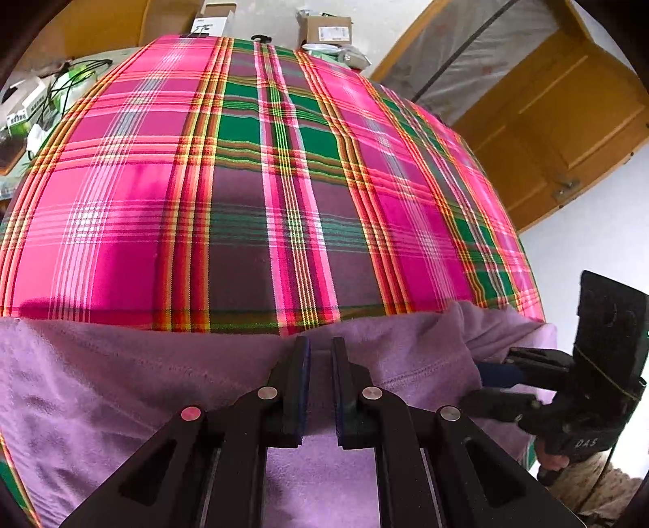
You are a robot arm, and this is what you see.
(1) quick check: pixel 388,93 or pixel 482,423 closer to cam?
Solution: The nearer one is pixel 482,423.
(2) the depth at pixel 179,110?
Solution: That's 15.7cm.
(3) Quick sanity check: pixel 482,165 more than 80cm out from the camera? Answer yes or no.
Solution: Yes.
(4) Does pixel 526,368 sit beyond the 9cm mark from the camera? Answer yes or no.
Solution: Yes.
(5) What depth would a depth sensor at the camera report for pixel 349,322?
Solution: Roughly 14.2cm from the viewpoint.
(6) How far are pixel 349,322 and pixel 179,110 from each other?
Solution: 22.6cm
